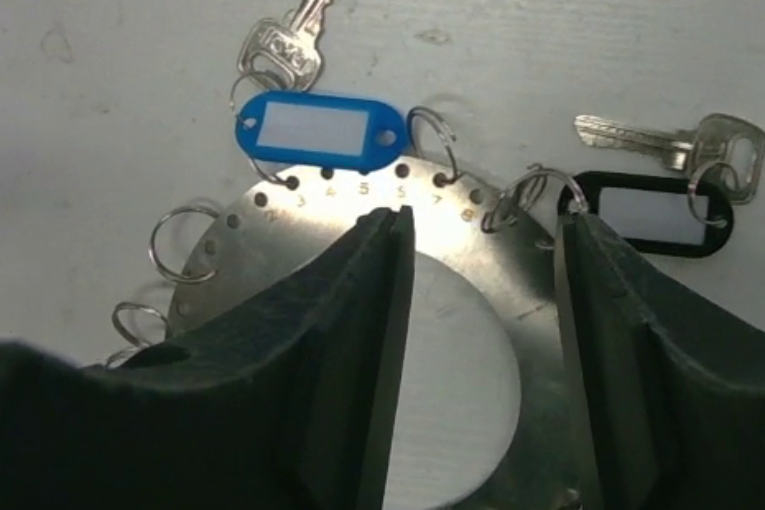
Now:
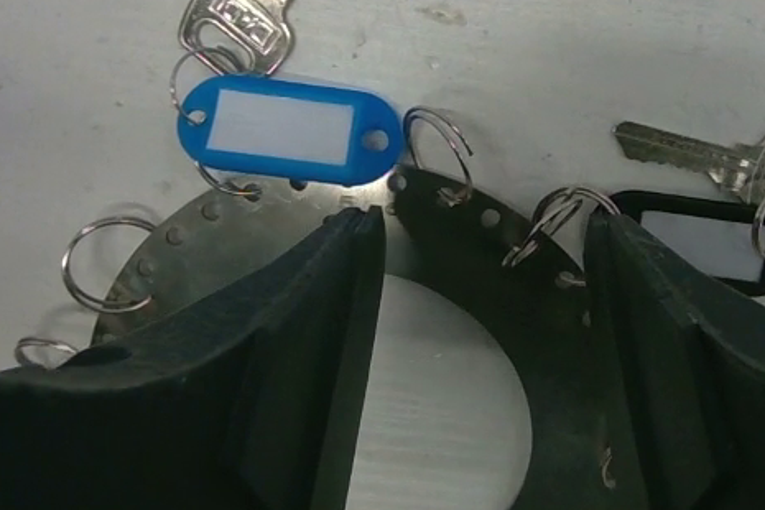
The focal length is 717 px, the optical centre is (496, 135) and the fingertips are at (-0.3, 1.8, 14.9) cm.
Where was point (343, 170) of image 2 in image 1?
[359, 159]
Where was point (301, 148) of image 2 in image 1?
[328, 144]
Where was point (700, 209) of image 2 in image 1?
[648, 184]
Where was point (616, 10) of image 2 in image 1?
[570, 27]
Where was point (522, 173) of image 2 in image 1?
[503, 160]
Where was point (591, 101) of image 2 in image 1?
[554, 99]
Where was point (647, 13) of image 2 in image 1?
[595, 28]
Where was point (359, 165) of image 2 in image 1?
[372, 155]
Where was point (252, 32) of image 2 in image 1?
[292, 59]
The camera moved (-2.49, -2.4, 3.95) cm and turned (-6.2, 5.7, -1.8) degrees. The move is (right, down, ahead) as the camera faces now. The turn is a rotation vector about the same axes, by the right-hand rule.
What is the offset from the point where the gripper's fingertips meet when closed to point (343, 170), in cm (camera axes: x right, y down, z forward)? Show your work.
Same point in image 1: (359, 159)
Lens distortion: small
With the camera's turn undone = (359, 159) rotated by (6.2, -5.7, 1.8) degrees = (283, 75)
Shift in y = 75 - 170 = -95 px
Pixels from centre = 75 - 135 = -60 px
Depth = (focal length * move down - pixels from centre * move ahead) / shift = (717 * (-2.4) - (-60) * 3.95) / (-95) = (-1720.8 - (-237)) / (-95) = -1483.8 / (-95) = 15.6 cm
Right of the camera = (x - centre x) * depth / focal length = (343 - 496) * 15.6 / 717 = -3.3 cm
Down from the camera = (y - centre y) * depth / focal length = (170 - 135) * 15.6 / 717 = 0.8 cm
Offset = (right, down, depth) - fingertips = (-3.3, 0.8, 15.6) - (-0.3, 1.8, 14.9) = (-3.0, -1.0, 0.7) cm
Would the fingertips close on that exact spot? maybe
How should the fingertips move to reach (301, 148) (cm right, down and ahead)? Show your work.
Same point in image 1: (328, 144)
Lens distortion: small
With the camera's turn undone = (328, 144) rotated by (6.2, -5.7, 1.8) degrees = (251, 59)
Shift in y = 59 - 148 = -89 px
Pixels from centre = 59 - 135 = -76 px
Depth = (focal length * move down - pixels from centre * move ahead) / shift = (717 * (-2.4) - (-76) * 3.95) / (-89) = (-1720.8 - (-300.2)) / (-89) = -1420.6 / (-89) = 16.0 cm
Right of the camera = (x - centre x) * depth / focal length = (301 - 496) * 16.0 / 717 = -4.4 cm
Down from the camera = (y - centre y) * depth / focal length = (148 - 135) * 16.0 / 717 = 0.3 cm
Offset = (right, down, depth) - fingertips = (-4.4, 0.3, 16.0) - (-0.3, 1.8, 14.9) = (-4.1, -1.5, 1.1) cm
Would the fingertips close on that exact spot? no
